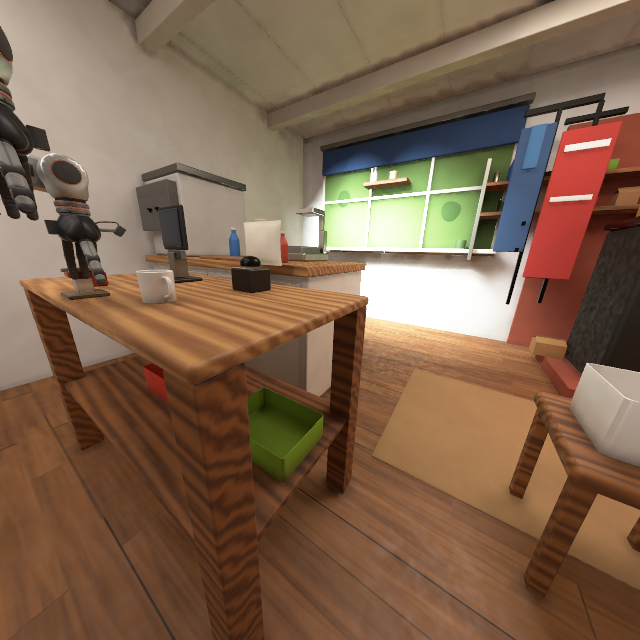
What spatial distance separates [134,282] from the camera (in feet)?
3.201

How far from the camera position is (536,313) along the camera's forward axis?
8.711 ft

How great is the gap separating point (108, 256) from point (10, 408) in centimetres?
126.7

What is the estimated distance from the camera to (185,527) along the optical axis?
539mm

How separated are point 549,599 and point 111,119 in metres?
3.722

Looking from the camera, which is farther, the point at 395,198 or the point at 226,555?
the point at 395,198

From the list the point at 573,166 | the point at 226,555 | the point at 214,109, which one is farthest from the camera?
the point at 214,109

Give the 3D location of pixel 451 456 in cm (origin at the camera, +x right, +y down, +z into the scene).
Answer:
(70.4, 73.1, 121.0)

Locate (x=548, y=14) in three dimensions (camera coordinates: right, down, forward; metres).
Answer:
(1.676, -2.241, 1.658)

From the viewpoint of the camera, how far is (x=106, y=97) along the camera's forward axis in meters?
1.827

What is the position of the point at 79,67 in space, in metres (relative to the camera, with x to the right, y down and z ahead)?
(-1.793, -1.883, 1.686)

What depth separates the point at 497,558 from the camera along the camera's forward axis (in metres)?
0.811

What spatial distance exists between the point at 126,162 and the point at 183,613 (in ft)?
9.605

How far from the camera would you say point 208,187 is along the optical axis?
2.026 metres

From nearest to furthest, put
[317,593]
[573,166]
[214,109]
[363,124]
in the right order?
[317,593] < [573,166] < [214,109] < [363,124]

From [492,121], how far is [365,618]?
394.6 centimetres

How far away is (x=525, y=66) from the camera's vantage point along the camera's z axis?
2.220m

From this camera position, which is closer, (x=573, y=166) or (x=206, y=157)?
(x=573, y=166)

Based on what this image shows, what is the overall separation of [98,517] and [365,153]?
4.209 m

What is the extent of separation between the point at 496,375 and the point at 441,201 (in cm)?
221.3

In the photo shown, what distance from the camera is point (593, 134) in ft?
6.237

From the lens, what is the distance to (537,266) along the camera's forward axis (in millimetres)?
2264

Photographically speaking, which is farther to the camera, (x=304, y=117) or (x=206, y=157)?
(x=304, y=117)
